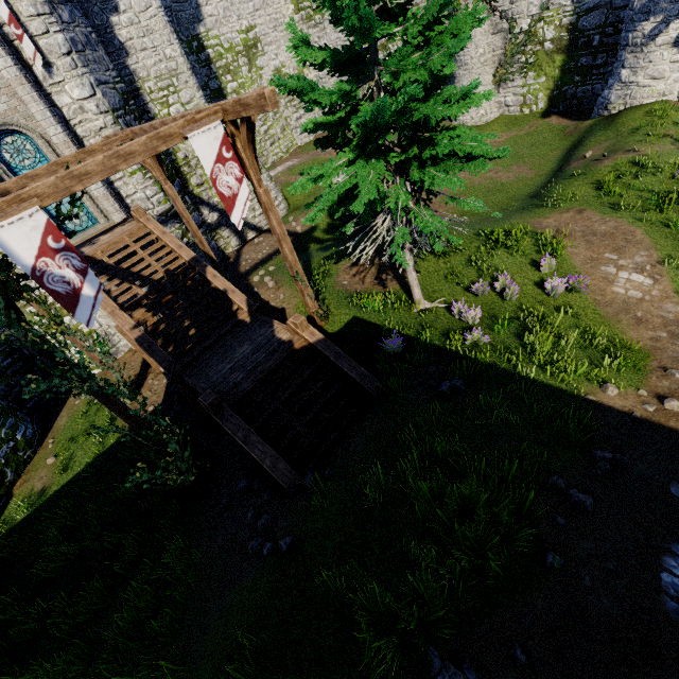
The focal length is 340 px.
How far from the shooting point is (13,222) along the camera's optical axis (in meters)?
5.34

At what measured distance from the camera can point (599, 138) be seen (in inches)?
639

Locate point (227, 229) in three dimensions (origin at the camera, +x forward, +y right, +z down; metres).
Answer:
(20.39, -6.72, -6.60)

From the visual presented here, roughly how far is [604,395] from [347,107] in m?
8.75

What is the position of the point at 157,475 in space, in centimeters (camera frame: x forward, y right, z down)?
(848, -455, 341)

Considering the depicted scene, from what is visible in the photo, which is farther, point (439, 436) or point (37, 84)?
point (37, 84)

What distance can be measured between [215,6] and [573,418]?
34.1m

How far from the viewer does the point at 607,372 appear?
8.00m

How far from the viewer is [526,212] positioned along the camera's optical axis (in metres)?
13.9

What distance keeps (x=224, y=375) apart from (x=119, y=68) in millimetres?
16575

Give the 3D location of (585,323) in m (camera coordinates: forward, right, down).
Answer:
(9.64, 6.97, -0.47)

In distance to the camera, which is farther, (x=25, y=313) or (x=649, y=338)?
(x=25, y=313)

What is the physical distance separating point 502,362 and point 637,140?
1361 centimetres

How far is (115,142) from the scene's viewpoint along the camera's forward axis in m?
11.0

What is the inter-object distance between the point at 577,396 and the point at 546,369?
34.4 inches

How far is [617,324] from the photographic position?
30.8 feet

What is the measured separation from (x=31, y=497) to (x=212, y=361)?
330 inches

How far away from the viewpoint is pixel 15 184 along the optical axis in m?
9.71

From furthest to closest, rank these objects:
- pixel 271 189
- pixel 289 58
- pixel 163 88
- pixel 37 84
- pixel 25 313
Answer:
pixel 289 58, pixel 271 189, pixel 163 88, pixel 25 313, pixel 37 84

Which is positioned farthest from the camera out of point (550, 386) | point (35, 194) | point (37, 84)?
point (37, 84)

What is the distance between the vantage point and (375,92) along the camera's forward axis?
26.2 feet

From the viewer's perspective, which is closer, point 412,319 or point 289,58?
point 412,319

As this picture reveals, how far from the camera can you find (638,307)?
31.2 ft
